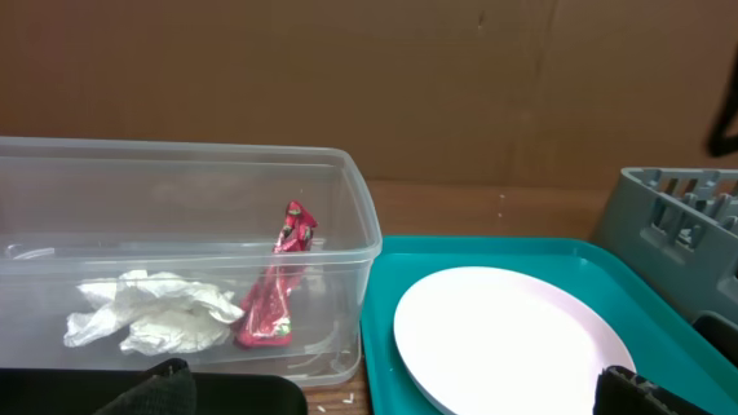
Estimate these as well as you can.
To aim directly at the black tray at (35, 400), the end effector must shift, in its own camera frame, down.
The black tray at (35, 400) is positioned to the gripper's left.
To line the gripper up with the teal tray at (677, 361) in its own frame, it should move 245 mm to the right and 186 mm down.
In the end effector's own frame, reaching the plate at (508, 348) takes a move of 90 mm to the right, 159 mm down and 193 mm forward.
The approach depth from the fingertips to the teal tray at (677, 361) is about 206 mm.
